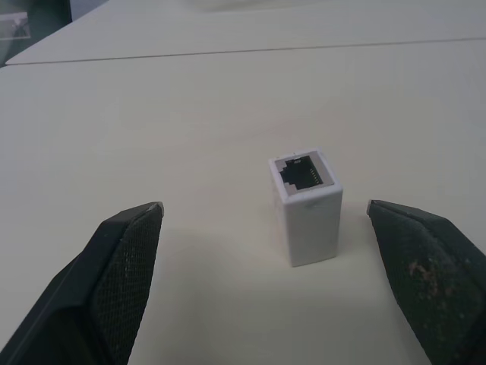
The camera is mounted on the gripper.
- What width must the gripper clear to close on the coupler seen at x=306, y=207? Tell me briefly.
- It measures about 1.9 centimeters.
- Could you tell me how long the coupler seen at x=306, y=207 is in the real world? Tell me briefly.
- My estimate is 3.9 centimeters.
